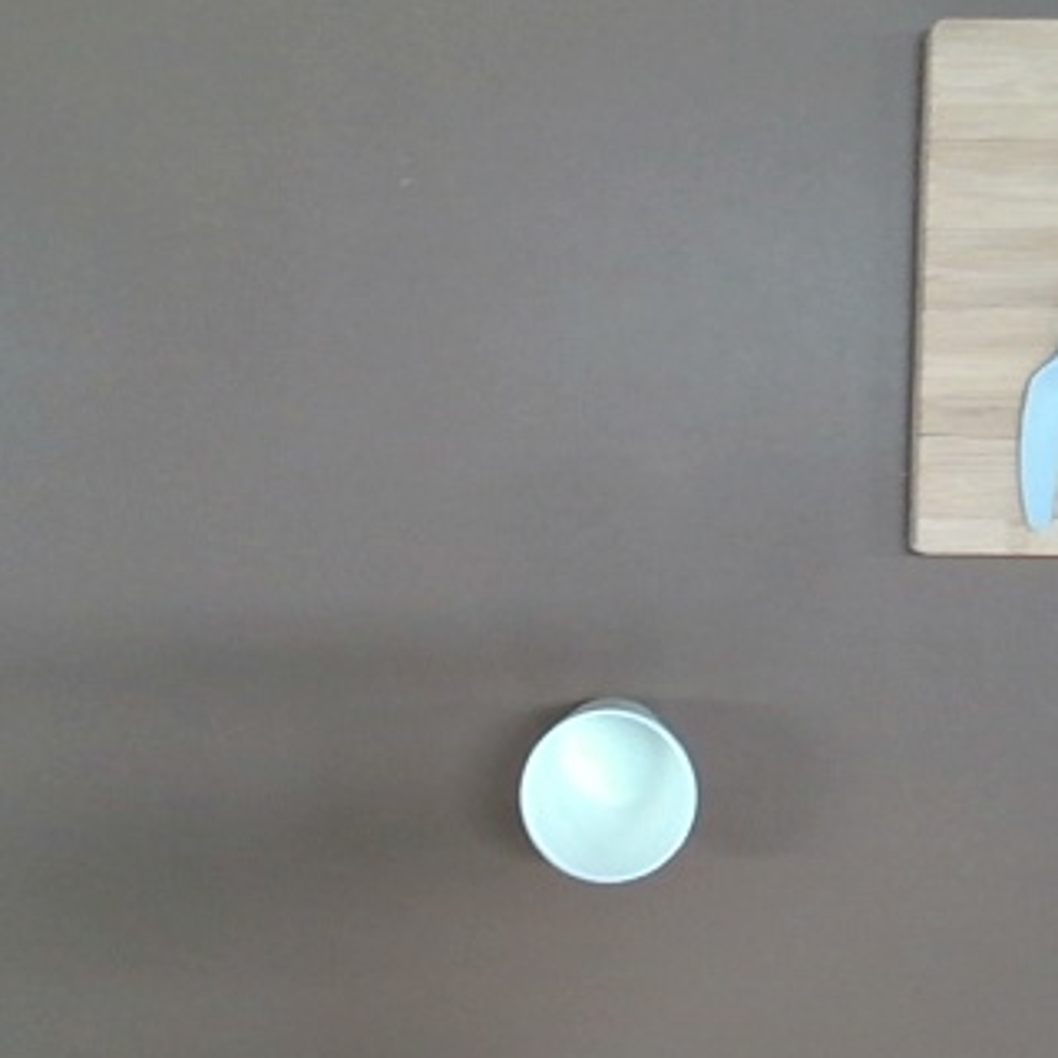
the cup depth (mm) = 596
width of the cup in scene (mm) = 79
